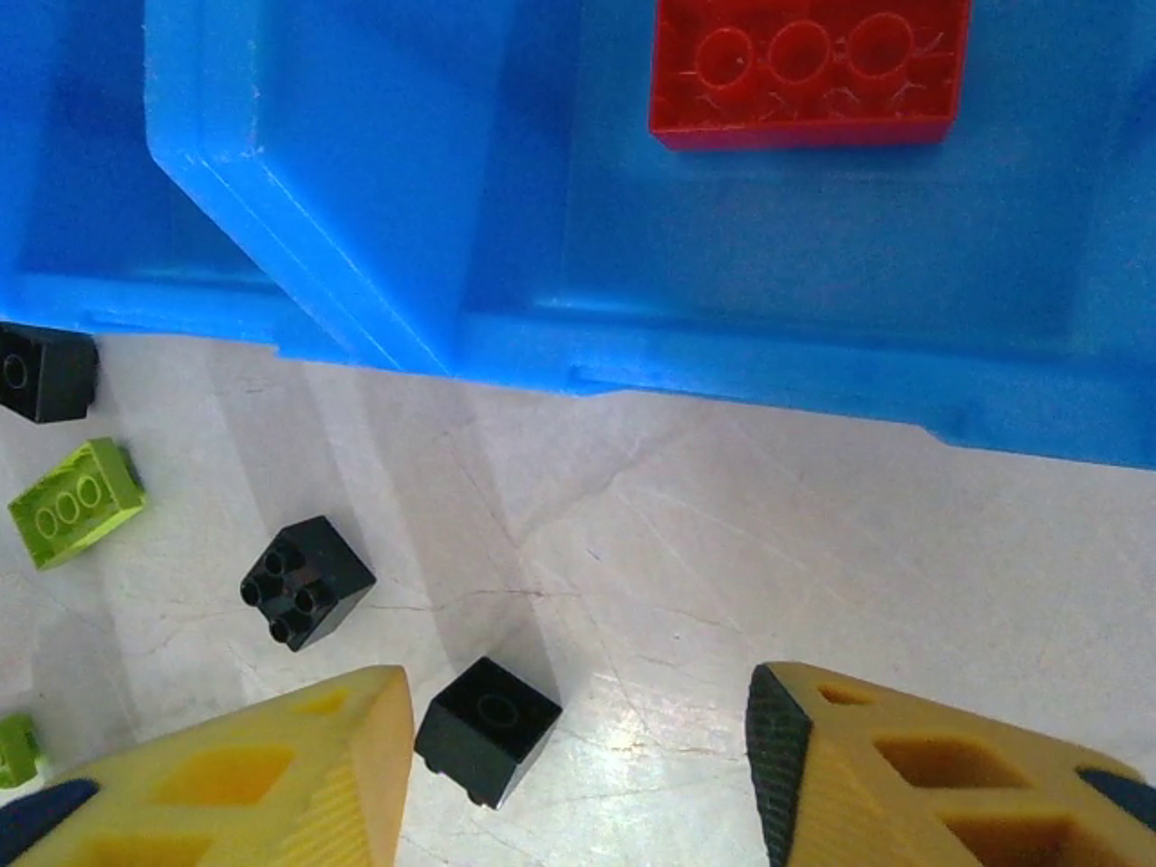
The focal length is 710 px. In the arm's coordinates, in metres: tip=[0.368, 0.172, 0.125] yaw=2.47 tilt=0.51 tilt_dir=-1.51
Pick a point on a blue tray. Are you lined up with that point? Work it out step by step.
Blue tray: pixel (362, 181)
Going straight down, the gripper lands at: (720, 527)
Gap right in the picture ≈ -0.045 m
Gap up in the picture ≈ 0.076 m
Picture right, in the arm's axes = (cos(yaw), sin(yaw)) = (cos(2.47), sin(2.47)) = (-0.783, 0.622)
Picture up, in the arm's axes = (-sin(yaw), cos(yaw)) = (-0.622, -0.783)
Move = gap right × picture right + gap up × picture up = -0.045 × (-0.783, 0.622) + 0.076 × (-0.622, -0.783) = (-0.012, -0.087) m
New position = tip + move = (0.368, 0.172) + (-0.012, -0.087) = (0.356, 0.085) m
Length of the move = √((-0.012)² + (-0.087)²) = 0.088 m
Lined up (within 0.02 m)? 0.088 ≥ 0.02, so no
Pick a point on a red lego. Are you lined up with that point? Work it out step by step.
Red lego: pixel (808, 73)
Going straight down, the gripper lands at: (720, 527)
Gap right in the picture ≈ 0.024 m
Gap up in the picture ≈ 0.107 m
Picture right, in the arm's axes = (cos(yaw), sin(yaw)) = (cos(2.47), sin(2.47)) = (-0.783, 0.622)
Picture up, in the arm's axes = (-sin(yaw), cos(yaw)) = (-0.622, -0.783)
Move = gap right × picture right + gap up × picture up = 0.024 × (-0.783, 0.622) + 0.107 × (-0.622, -0.783) = (-0.085, -0.069) m
New position = tip + move = (0.368, 0.172) + (-0.085, -0.069) = (0.283, 0.103) m
Length of the move = √((-0.085)² + (-0.069)²) = 0.109 m
Lined up (within 0.02 m)? 0.109 ≥ 0.02, so no
